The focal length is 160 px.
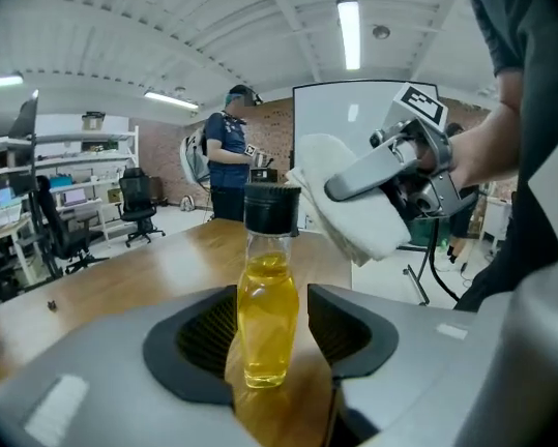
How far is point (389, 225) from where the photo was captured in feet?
0.453

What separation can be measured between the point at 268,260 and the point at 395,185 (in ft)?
0.563

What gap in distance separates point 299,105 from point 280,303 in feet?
4.230

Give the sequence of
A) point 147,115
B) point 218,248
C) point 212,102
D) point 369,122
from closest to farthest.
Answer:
point 218,248 < point 369,122 < point 147,115 < point 212,102

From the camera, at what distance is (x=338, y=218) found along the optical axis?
0.484 feet

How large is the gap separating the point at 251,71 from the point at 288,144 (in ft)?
5.463

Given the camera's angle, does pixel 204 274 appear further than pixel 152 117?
No

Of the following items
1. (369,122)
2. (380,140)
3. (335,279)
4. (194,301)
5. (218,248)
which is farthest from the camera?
(369,122)

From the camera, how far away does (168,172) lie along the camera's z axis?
4155 mm

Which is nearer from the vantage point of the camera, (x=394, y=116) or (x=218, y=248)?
(x=394, y=116)

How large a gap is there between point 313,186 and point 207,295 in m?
0.135

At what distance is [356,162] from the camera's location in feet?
0.437

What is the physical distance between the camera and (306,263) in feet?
1.271

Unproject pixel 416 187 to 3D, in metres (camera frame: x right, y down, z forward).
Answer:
(0.161, -0.039, 0.147)

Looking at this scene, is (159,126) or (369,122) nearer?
(369,122)

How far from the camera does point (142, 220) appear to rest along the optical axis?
203.4cm

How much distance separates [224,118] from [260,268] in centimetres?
118.9

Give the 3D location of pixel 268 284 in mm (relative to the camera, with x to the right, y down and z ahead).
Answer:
(-7, 44, 111)

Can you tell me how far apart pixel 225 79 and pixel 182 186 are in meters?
3.201

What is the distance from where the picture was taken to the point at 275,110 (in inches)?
110.33

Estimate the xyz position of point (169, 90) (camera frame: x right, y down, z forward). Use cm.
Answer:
(-238.5, -286.8, 226.6)

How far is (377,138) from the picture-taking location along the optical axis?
17.5 centimetres

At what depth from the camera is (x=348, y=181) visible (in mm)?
139
